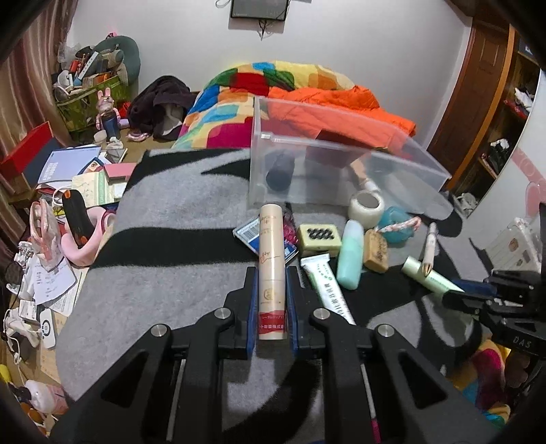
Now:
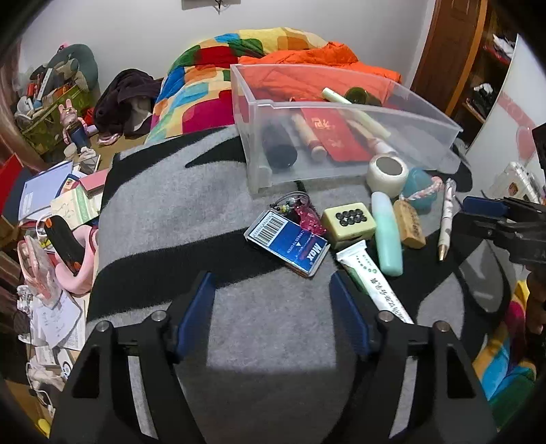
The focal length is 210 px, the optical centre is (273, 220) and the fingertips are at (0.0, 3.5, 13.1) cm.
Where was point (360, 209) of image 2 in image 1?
[330, 230]
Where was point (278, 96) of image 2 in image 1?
[297, 131]
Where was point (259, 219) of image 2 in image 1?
[248, 222]
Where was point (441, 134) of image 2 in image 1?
[432, 180]
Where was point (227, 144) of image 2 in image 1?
[239, 163]
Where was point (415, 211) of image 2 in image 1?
[385, 242]
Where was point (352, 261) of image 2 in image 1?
[313, 267]
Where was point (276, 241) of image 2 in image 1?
[255, 240]
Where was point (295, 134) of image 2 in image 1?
[294, 165]
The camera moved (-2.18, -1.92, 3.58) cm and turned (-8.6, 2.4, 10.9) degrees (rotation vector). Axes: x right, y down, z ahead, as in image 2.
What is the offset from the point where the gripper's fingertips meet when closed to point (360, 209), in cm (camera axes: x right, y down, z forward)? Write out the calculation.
In image 1: (330, 230)
Lens distortion: too large to triangulate
Estimated depth ≈ 14.0 cm
Right of the camera ≈ 6.2 cm
Down from the camera ≈ -0.8 cm
Offset = (right, down, depth) - fingertips = (6.2, -0.8, 14.0) - (0.0, 3.5, 13.1) = (6.2, -4.3, 0.9) cm
Between the fingers? no
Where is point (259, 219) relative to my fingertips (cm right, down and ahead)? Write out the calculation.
In image 1: (248, 222)
Lens distortion: small
Without the rotation = (248, 222) rotated by (8.6, -2.4, -10.9) degrees = (237, 196)
Disparity in y = 196 - 219 = -23 px
Pixels from centre = 196 - 220 = -24 px
Depth = (focal length * move down - pixels from centre * move ahead) / disparity = (210 * (-1.92) - (-24) * 3.58) / (-23) = (-403.2 - (-85.92)) / (-23) = -317.28 / (-23) = 13.8 cm
Right of the camera = (x - centre x) * depth / focal length = (259 - 273) * 13.8 / 210 = -0.9 cm
Down from the camera = (y - centre y) * depth / focal length = (219 - 220) * 13.8 / 210 = -0.1 cm
Offset = (right, down, depth) - fingertips = (-0.9, -0.1, 13.8) - (0.0, 3.5, 13.1) = (-0.9, -3.6, 0.7) cm
Between the fingers? no
